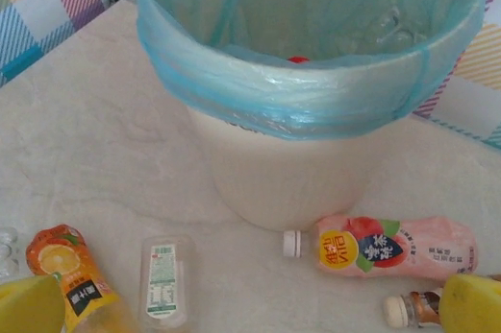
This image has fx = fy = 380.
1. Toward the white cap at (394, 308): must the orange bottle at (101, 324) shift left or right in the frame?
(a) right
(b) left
a
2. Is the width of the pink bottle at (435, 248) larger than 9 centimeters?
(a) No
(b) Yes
a
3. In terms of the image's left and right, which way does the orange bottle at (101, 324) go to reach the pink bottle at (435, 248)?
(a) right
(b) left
a
